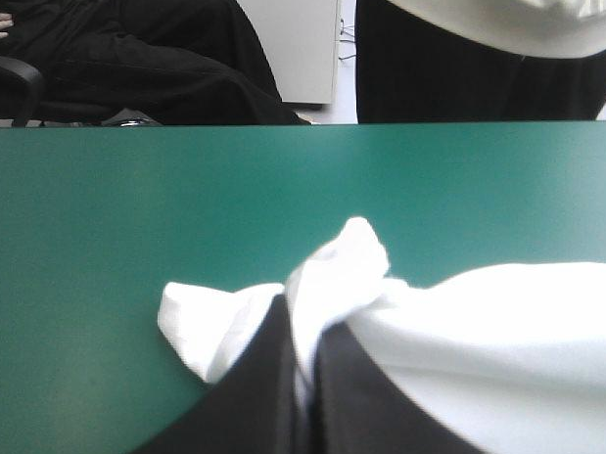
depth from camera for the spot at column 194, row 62 The spot at column 194, row 62 sits about 118.2 centimeters away.
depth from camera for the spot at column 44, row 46 The spot at column 44, row 46 sits about 109.8 centimeters away.
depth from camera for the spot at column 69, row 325 The spot at column 69, row 325 sits about 28.0 centimeters away.
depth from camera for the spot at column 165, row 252 The spot at column 165, row 252 sits about 31.7 centimeters away.
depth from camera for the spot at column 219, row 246 The spot at column 219, row 246 sits about 32.1 centimeters away.
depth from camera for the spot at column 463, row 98 The spot at column 463, row 98 sits about 59.3 centimeters away.
